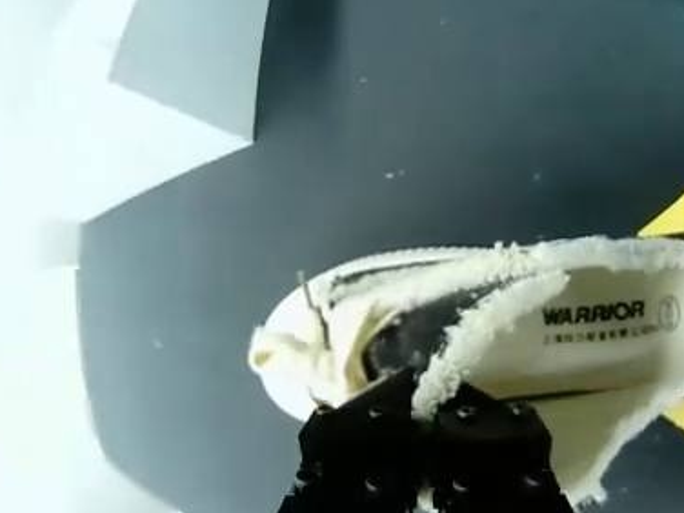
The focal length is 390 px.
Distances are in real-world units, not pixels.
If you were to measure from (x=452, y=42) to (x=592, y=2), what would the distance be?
0.104m

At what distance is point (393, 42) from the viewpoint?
0.245 m

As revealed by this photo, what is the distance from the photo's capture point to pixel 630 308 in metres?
0.137

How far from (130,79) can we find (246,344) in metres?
0.208

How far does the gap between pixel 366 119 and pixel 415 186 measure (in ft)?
0.206

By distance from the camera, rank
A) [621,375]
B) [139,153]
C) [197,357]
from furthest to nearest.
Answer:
[197,357] > [139,153] > [621,375]

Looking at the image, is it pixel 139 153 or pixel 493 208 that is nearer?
pixel 493 208

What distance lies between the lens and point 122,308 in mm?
403

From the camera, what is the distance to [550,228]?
0.186 m

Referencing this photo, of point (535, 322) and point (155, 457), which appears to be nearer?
point (535, 322)

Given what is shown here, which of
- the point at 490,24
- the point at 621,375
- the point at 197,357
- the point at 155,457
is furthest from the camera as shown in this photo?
the point at 155,457

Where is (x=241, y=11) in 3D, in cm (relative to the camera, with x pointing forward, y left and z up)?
(28.8, 10.2, 21.4)

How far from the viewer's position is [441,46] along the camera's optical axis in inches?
8.91

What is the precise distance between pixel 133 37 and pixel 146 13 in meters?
0.023

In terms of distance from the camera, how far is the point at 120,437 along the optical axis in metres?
0.421

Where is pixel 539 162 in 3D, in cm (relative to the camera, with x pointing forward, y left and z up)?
(19.1, -11.0, 5.3)

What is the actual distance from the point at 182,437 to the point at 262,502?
11.1 centimetres

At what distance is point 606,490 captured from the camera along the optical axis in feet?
0.508

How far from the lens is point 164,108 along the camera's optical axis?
0.227 meters

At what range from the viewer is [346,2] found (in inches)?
10.70

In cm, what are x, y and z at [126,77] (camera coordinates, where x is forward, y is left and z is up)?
(19.4, 14.1, 10.6)

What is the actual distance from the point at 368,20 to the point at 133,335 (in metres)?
0.394

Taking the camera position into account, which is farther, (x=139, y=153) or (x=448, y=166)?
(x=139, y=153)
